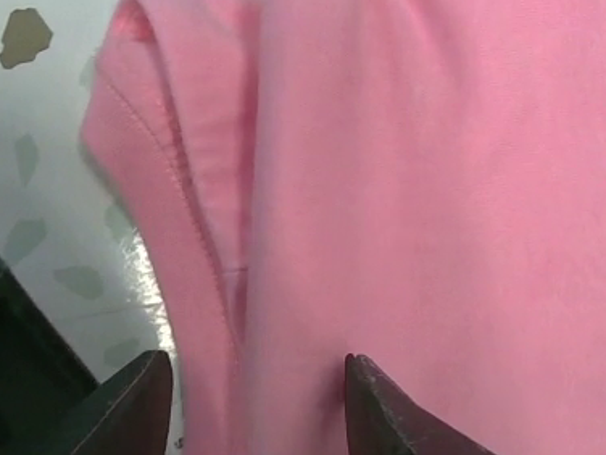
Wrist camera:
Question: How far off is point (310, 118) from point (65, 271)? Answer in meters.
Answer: 0.08 m.

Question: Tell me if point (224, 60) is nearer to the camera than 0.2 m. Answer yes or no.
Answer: Yes.

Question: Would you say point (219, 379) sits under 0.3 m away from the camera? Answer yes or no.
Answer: Yes.

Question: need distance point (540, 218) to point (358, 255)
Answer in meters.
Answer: 0.05 m.

